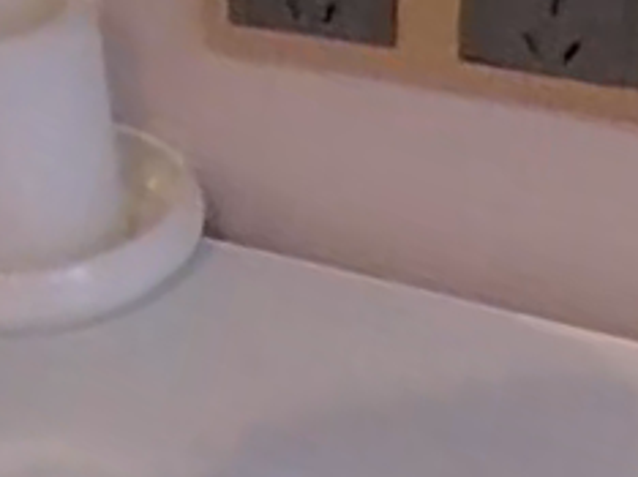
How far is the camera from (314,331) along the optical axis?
542 mm

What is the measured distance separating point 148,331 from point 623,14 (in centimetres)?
19.1

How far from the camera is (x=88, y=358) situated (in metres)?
0.54

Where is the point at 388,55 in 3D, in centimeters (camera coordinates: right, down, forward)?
(2.3, -6.1, 53.8)

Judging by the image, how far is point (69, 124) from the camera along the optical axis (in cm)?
54.3

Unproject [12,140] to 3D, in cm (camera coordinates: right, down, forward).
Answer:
(-10.2, -3.3, 52.9)

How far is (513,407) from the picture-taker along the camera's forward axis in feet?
1.63

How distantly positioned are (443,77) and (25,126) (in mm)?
140

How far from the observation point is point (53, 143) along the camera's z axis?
54.0 cm

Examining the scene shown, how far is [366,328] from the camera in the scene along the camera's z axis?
0.54 m

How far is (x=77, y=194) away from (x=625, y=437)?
207mm

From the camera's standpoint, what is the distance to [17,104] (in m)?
0.53

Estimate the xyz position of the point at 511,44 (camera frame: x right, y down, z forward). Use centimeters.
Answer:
(6.2, -6.2, 51.6)

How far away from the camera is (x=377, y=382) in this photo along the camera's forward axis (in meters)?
0.51

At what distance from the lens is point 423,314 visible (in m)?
0.55
